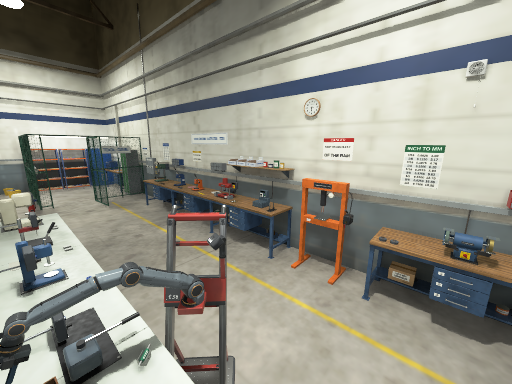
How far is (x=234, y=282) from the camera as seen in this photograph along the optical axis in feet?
11.06

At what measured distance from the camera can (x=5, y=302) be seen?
1.69 m

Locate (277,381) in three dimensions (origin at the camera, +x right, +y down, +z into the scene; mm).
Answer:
(192, 1690, 1967)

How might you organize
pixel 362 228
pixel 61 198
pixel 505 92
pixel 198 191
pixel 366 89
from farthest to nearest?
pixel 61 198 > pixel 198 191 > pixel 362 228 > pixel 366 89 > pixel 505 92

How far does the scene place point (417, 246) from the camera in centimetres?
270.9

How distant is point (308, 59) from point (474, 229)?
340.4cm

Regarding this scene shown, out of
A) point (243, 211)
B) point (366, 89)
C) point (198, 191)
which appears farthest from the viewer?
point (198, 191)

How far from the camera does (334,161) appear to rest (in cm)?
371.1

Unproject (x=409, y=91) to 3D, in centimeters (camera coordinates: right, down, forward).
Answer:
(202.4, -132.5, 290.9)

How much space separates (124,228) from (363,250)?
5348mm

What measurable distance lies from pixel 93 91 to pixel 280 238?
11.79 metres

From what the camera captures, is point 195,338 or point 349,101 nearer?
point 195,338

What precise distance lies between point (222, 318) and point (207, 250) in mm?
2891

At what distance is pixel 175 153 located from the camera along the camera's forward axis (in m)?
7.09

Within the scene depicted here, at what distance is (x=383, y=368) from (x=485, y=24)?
3728 mm

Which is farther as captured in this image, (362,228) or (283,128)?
(283,128)

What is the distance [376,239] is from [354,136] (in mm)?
1587

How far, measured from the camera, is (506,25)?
2.30 meters

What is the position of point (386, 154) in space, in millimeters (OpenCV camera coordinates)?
(1889, -543, 3192)

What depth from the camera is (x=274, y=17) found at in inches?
153.07

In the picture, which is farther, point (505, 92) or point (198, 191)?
point (198, 191)

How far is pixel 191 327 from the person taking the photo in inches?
99.84

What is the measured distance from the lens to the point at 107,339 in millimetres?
1375
